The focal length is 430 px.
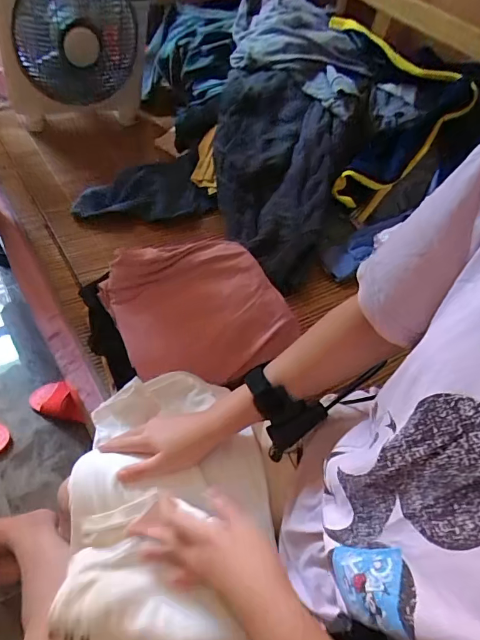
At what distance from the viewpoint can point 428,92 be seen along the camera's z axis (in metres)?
0.990

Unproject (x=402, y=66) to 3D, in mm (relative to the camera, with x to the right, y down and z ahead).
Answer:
(357, -564, 1041)

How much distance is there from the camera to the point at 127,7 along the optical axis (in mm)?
963

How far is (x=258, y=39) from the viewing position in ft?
3.455

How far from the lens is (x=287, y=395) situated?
0.447m

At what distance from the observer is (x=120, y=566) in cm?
39.1

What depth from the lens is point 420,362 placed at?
0.918ft

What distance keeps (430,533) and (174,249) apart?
1.697 feet

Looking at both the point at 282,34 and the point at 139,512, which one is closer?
the point at 139,512

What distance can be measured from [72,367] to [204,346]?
8.99 inches

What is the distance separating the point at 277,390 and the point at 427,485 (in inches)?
8.07

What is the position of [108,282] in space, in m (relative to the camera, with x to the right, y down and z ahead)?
(-0.191, -0.052, 0.602)

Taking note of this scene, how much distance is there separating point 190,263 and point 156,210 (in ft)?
1.034

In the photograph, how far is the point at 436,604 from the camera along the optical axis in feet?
0.729

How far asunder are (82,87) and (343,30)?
631 mm

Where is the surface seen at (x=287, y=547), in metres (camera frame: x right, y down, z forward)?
(0.049, 0.243, 0.440)

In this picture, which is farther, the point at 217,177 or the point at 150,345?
the point at 217,177

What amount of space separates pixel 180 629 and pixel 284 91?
3.332ft

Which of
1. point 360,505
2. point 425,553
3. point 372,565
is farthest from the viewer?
point 360,505

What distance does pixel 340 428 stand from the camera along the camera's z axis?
47.8 centimetres

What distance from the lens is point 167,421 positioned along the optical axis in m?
0.483

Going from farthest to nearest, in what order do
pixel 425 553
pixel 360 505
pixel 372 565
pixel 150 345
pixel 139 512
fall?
1. pixel 150 345
2. pixel 139 512
3. pixel 360 505
4. pixel 372 565
5. pixel 425 553

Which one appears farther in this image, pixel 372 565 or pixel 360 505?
pixel 360 505
